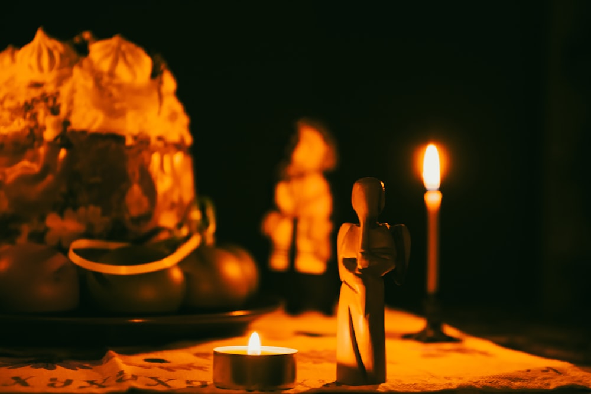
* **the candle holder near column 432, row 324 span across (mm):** 35
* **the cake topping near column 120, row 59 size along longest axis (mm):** 37
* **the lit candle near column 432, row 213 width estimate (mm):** 7
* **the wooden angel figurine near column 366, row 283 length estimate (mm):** 92
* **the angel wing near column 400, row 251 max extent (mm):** 27
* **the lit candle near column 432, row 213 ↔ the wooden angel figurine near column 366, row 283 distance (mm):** 216
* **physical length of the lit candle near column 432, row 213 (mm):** 95
